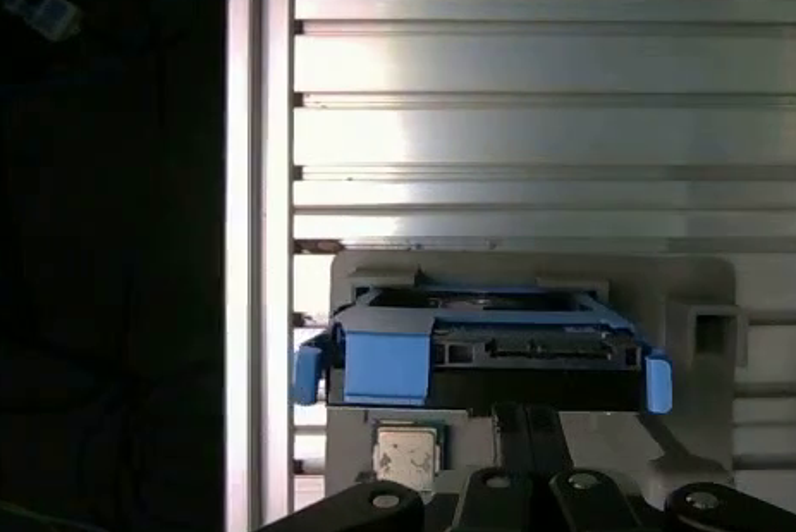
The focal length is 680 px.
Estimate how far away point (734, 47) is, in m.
0.374
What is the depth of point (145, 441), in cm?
117.1
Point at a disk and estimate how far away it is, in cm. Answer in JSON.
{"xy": [482, 346], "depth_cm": 21.4}
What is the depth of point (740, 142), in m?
0.373
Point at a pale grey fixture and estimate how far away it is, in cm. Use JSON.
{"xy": [705, 281], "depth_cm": 36.6}
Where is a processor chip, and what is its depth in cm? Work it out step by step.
Location: (408, 453)
Edges: (373, 458), (439, 458)
Span in pixels = 439 - 373 = 66 px
Real span ≈ 3.3 cm
Distance from the camera = focal length · real span / span in pixels = 680 · 3.3 / 66 = 34.0 cm
